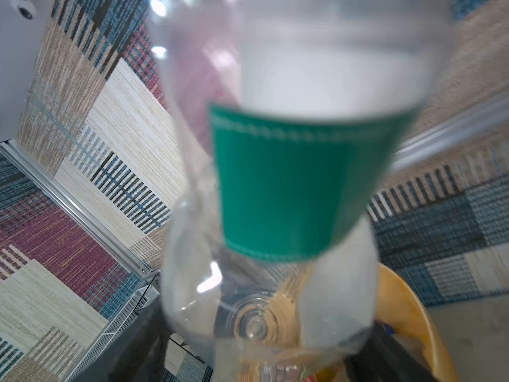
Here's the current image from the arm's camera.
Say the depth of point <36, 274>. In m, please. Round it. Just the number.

0.57

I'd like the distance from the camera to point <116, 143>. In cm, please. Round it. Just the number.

51

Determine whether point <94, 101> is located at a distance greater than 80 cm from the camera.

no

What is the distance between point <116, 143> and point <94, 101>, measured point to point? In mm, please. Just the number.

91

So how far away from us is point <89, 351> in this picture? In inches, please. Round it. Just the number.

23

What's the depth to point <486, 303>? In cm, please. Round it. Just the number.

46

